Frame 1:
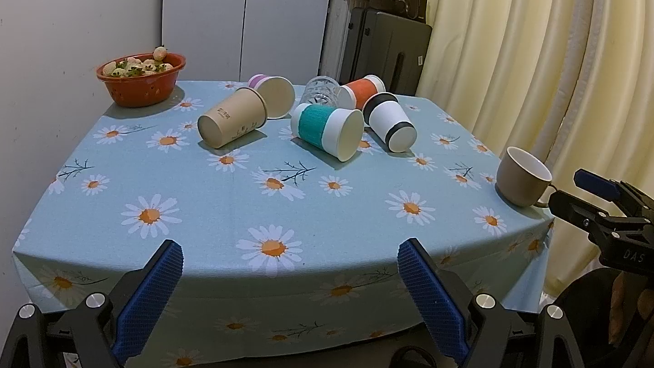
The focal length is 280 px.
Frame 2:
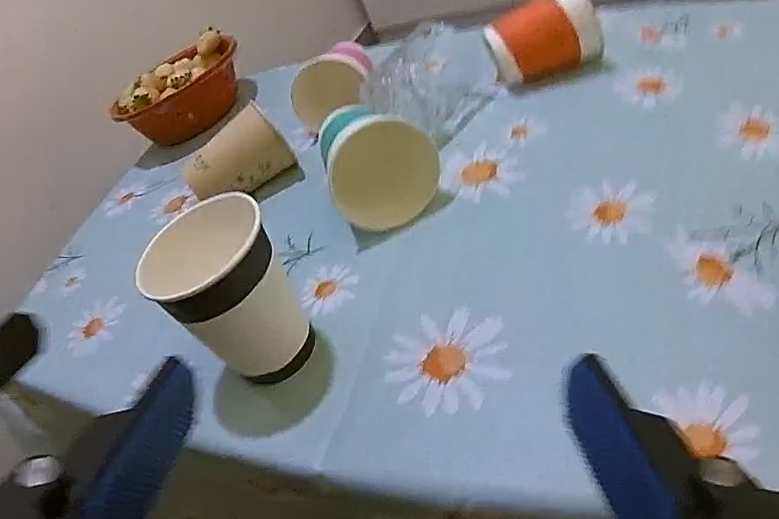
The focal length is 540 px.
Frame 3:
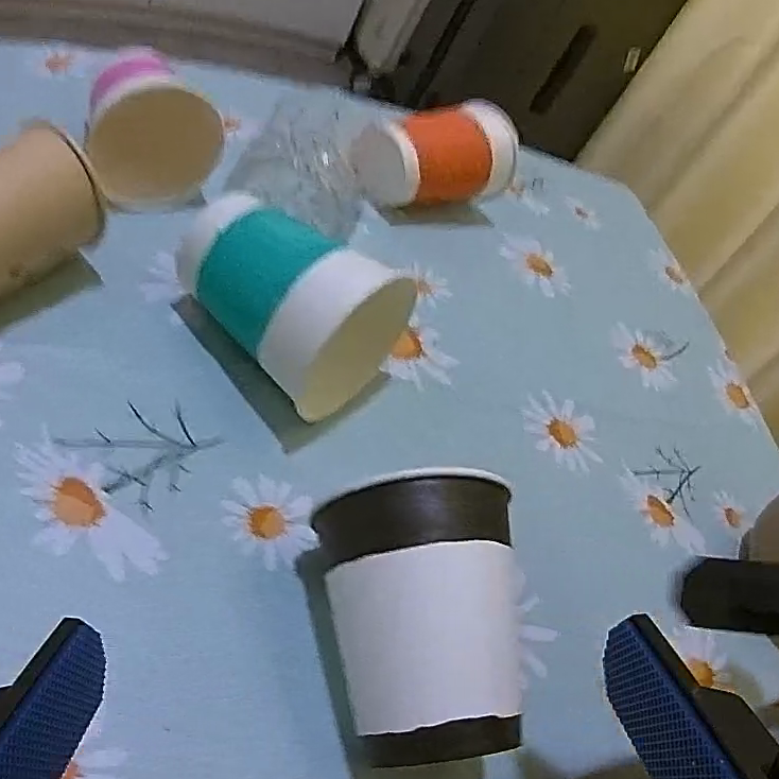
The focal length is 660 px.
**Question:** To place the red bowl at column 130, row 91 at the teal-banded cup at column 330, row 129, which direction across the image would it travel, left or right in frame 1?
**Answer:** right

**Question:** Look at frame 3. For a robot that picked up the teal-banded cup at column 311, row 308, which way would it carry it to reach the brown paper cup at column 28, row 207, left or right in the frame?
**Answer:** left

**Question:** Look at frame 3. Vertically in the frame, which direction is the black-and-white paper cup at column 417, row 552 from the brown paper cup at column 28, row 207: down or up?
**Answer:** down

